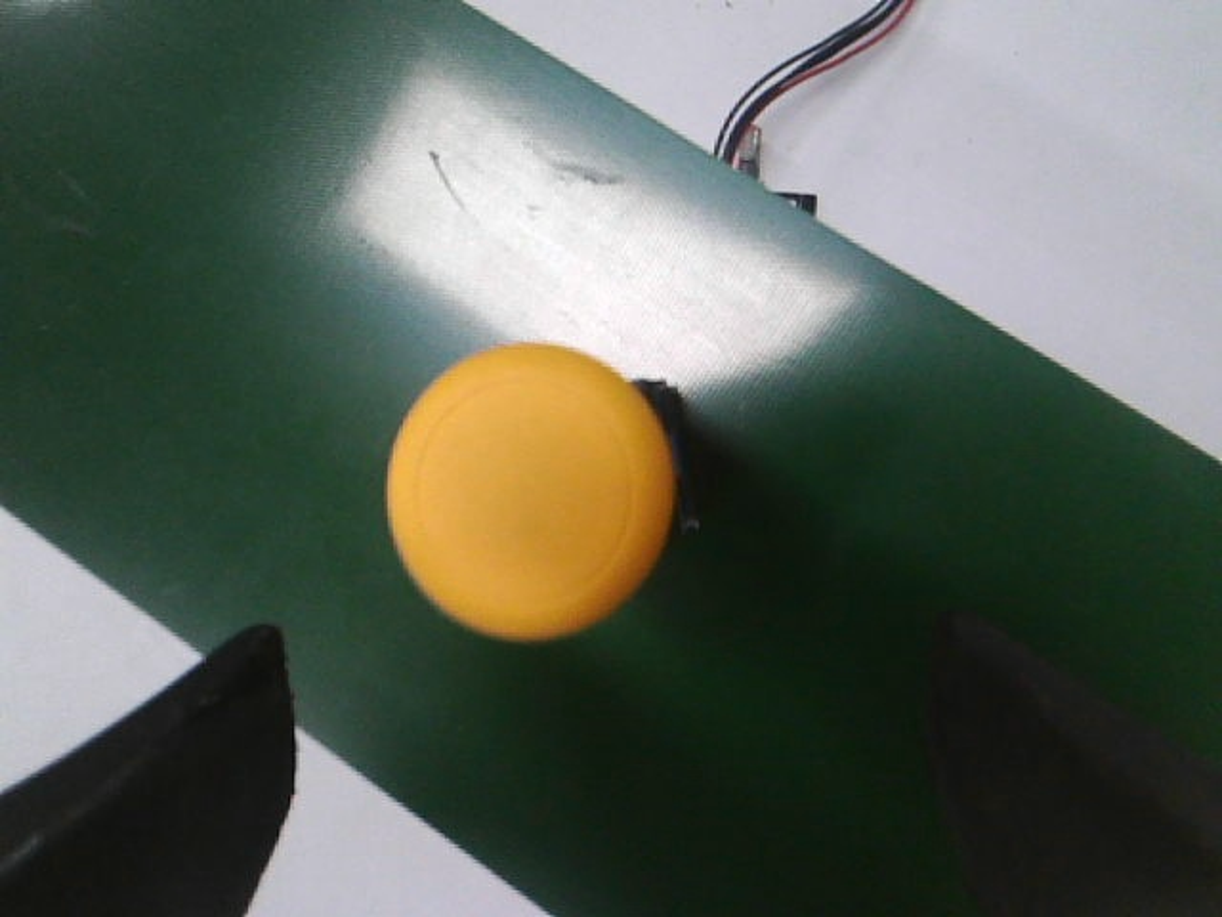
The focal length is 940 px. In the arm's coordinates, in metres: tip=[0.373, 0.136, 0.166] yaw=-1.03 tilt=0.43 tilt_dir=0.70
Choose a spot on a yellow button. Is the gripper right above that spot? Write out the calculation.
Yellow button: pixel (531, 476)
Spot straight below the gripper: (654, 616)
Error right in the image: about -0.010 m
Error up in the image: about 0.027 m
Image right, in the arm's axes = (cos(yaw), sin(yaw)) = (cos(-1.03), sin(-1.03)) = (0.515, -0.857)
Image up, in the arm's axes = (-sin(yaw), cos(yaw)) = (0.857, 0.515)
Move = error right * image right + error up * image up = -0.010 * (0.515, -0.857) + 0.027 * (0.857, 0.515) = (0.018, 0.022) m
Target = tip + move = (0.373, 0.136) + (0.018, 0.022) = (0.391, 0.158) m
Length of the move = sqrt(0.018^2 + 0.022^2) = 0.028 m
Lined up (within 0.02 m)? 0.028 >= 0.02, so no
